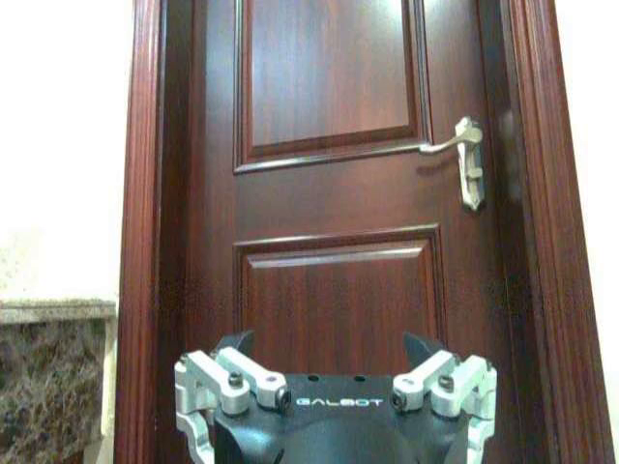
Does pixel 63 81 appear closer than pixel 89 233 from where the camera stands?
No

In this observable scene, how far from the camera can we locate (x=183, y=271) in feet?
2.290

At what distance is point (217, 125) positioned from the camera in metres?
0.748

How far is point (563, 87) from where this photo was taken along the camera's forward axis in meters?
0.517

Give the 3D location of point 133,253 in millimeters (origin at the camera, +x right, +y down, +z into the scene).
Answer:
(-356, 28, 624)

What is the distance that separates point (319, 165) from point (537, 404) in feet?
1.649

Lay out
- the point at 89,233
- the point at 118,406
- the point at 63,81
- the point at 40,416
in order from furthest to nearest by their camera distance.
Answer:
the point at 63,81, the point at 89,233, the point at 118,406, the point at 40,416

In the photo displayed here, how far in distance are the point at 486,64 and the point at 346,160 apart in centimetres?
31.5

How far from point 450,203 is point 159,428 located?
0.652m

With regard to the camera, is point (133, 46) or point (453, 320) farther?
point (133, 46)

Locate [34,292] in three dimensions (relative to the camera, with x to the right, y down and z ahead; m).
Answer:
(-0.587, 0.091, 0.661)

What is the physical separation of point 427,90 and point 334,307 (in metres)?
0.394

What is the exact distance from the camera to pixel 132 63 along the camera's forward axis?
0.683 m

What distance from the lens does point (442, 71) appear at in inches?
26.13

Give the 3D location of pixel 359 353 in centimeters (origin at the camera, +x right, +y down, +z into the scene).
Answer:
(9.1, 17.8, 63.3)

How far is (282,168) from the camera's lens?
706 millimetres

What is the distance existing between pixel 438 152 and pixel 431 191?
0.197 ft

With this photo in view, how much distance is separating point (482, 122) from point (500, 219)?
152 millimetres

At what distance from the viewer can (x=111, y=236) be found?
0.654 metres

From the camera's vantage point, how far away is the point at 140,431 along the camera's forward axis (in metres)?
0.578

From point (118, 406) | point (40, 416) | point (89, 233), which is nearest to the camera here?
point (40, 416)

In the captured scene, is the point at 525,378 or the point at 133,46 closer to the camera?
the point at 525,378

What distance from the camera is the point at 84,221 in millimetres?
677
